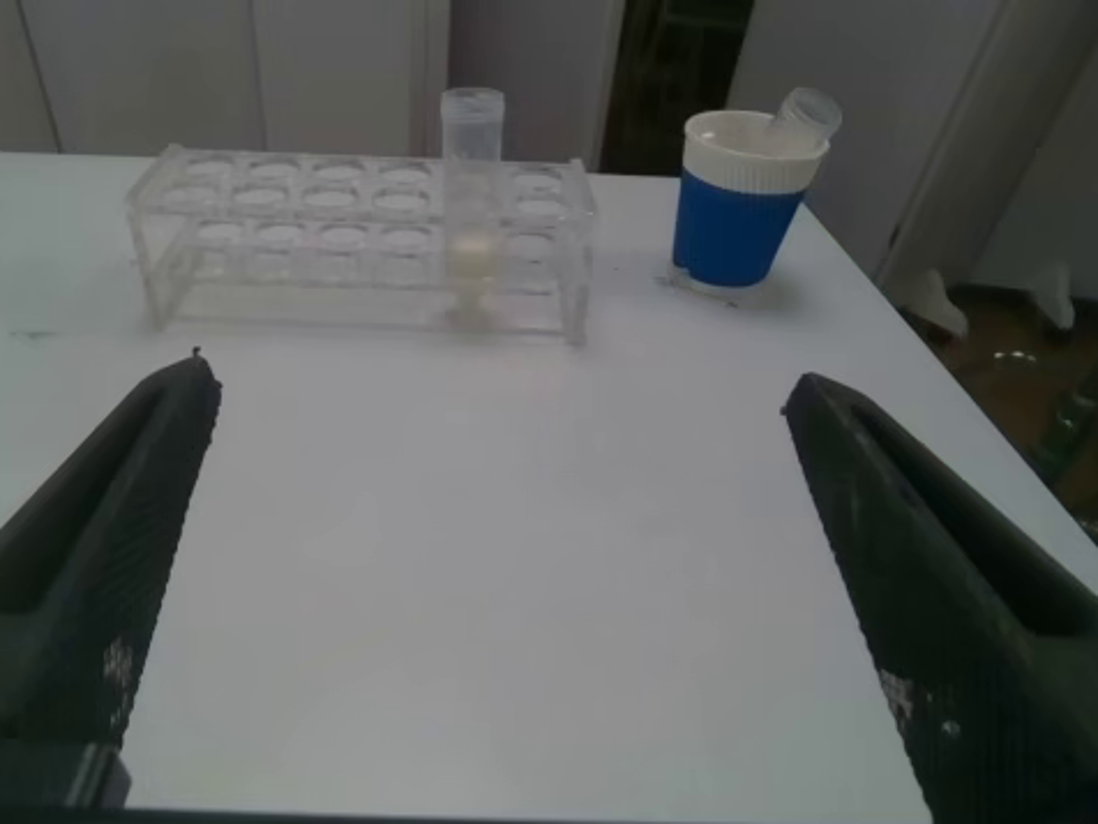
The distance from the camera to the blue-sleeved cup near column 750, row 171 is 400mm.
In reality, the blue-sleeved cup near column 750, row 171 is 63mm wide.
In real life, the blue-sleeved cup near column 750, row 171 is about 103mm long.
